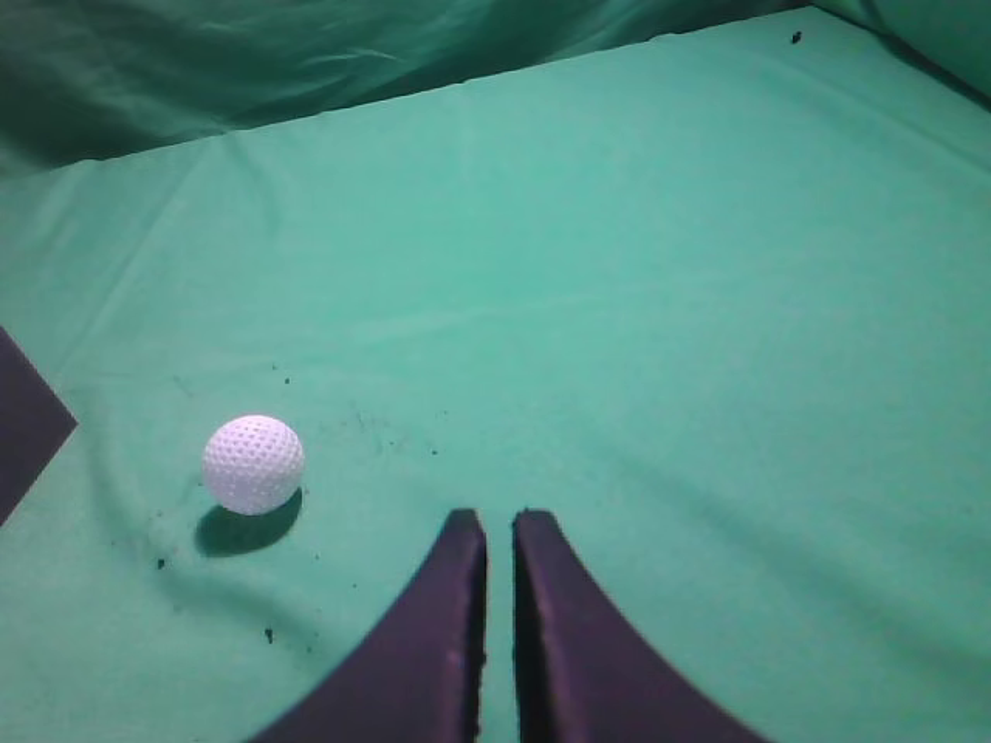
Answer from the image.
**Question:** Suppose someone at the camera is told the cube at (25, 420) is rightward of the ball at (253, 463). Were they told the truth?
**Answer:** no

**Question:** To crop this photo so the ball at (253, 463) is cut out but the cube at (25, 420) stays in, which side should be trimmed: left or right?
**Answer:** right

